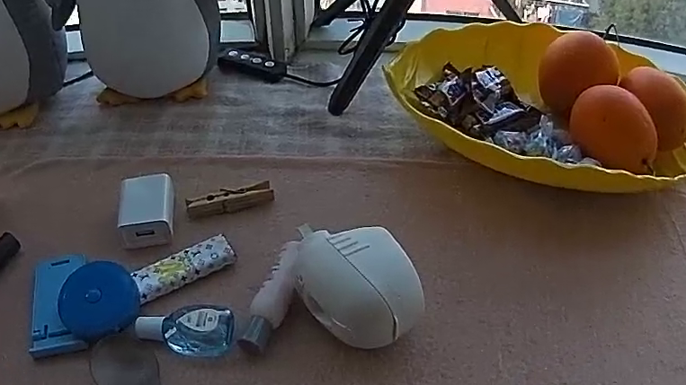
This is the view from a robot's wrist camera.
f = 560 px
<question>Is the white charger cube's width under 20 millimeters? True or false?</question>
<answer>False.</answer>
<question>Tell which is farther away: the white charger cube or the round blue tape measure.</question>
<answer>The white charger cube.</answer>
